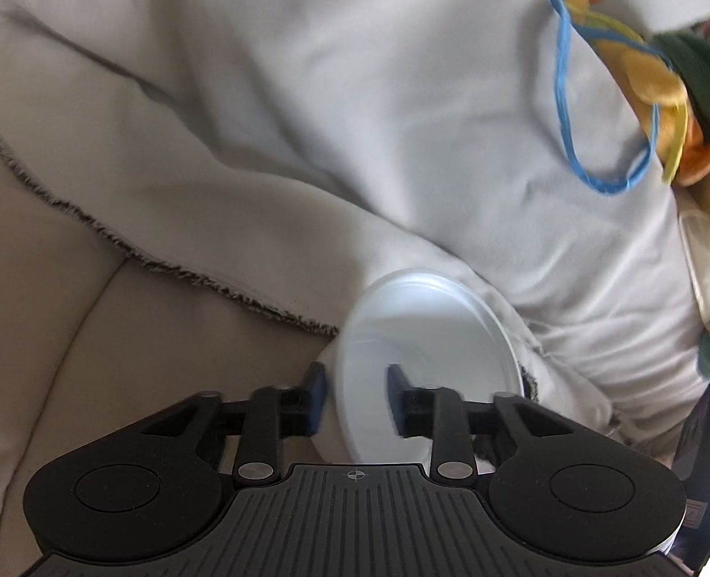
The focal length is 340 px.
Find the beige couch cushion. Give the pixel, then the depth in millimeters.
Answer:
[105,354], 160 millimeters

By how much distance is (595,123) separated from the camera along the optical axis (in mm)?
207

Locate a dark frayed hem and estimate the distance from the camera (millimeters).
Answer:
(195, 277), 200 millimeters

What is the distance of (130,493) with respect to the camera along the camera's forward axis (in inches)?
1.79

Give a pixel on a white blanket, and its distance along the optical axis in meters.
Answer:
(398, 150), 0.259 meters

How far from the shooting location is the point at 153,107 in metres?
0.22

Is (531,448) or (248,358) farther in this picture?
(248,358)

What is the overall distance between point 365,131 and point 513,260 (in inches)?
7.62

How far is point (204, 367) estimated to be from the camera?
0.18m

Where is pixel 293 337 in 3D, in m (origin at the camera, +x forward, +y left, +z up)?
(0.221, 0.041, -0.032)

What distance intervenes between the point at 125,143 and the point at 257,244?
14.4 cm

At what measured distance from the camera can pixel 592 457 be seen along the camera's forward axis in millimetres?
54

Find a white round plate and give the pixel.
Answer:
(425, 349)

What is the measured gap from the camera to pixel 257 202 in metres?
0.22

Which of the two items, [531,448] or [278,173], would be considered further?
[278,173]

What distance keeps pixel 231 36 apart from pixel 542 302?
39.8cm

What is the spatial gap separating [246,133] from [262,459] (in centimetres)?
25.3

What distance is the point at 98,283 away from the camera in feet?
0.58

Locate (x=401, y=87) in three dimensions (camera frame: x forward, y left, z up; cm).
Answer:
(22.0, -3.5, 15.1)

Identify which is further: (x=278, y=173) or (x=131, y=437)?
(x=278, y=173)

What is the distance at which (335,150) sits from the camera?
250 mm
